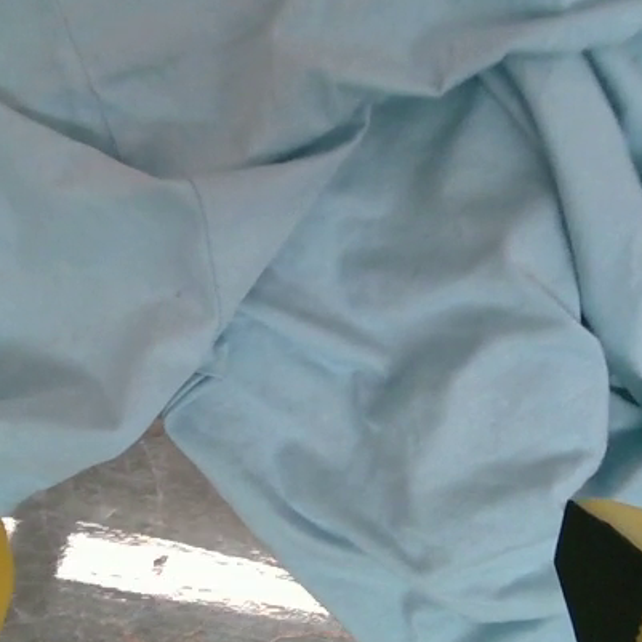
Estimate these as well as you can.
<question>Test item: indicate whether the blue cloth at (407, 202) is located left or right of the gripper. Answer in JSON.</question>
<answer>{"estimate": "right"}</answer>
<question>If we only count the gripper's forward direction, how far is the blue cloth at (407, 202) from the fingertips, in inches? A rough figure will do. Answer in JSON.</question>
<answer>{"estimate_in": 7}</answer>
